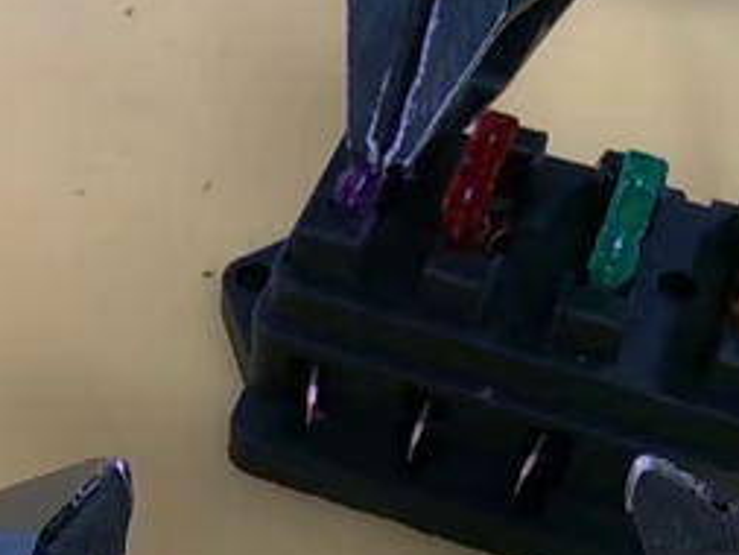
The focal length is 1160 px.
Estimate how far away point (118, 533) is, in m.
0.09
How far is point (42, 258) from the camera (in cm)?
16.6
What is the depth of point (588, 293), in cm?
12.7
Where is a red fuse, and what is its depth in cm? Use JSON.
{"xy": [489, 138], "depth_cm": 12.9}
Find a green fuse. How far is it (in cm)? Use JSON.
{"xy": [644, 173], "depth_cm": 13.1}
